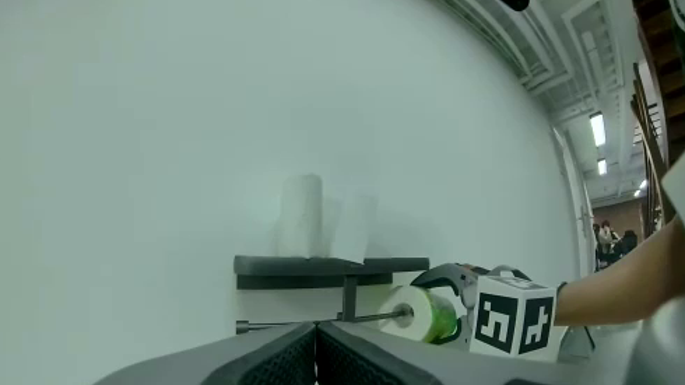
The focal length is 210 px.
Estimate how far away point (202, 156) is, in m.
0.302
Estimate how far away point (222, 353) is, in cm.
7.0
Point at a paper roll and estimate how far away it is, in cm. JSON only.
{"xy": [299, 231], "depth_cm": 23.9}
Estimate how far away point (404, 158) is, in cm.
45.0
